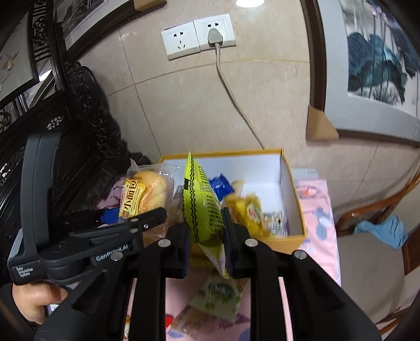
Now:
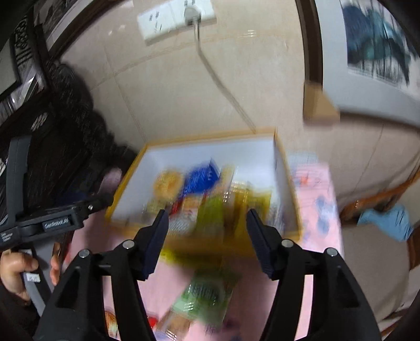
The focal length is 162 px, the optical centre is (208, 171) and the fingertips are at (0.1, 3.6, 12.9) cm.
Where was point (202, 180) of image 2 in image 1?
[216, 189]
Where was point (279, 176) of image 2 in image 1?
[284, 189]
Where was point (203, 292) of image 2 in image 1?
[218, 289]
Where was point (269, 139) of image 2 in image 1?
[276, 156]
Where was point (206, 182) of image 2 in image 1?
[219, 191]
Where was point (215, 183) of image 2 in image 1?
[227, 193]
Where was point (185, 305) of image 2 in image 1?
[202, 301]
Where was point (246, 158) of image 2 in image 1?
[255, 171]
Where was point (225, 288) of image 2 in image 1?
[238, 285]
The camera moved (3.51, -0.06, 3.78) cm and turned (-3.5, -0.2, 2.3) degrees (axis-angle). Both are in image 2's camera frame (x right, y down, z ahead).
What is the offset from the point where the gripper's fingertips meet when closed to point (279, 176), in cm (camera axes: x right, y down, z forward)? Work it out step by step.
In image 1: (284, 189)
Lens distortion: small
Corrected for the turn = (284, 189) rotated by (3.5, 0.2, -2.3) degrees = (285, 176)
Shift in x = 285 − 279 = 6 px, too small to triangulate
Depth ≈ 32.2 cm
Right of the camera ≈ 15.3 cm
Down from the camera ≈ 1.0 cm
Offset = (right, down, depth) − fingertips = (15.3, 1.0, 32.2) − (0.1, 3.6, 12.9) = (15.2, -2.6, 19.3) cm
Between the fingers? no
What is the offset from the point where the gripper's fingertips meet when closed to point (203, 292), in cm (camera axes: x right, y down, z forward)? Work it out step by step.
In image 1: (218, 289)
Lens distortion: too large to triangulate
Depth ≈ 21.2 cm
Right of the camera ≈ -0.8 cm
Down from the camera ≈ 20.0 cm
Offset = (right, down, depth) − fingertips = (-0.8, 20.0, 21.2) − (0.1, 3.6, 12.9) = (-0.9, 16.4, 8.3) cm
Between the fingers? no
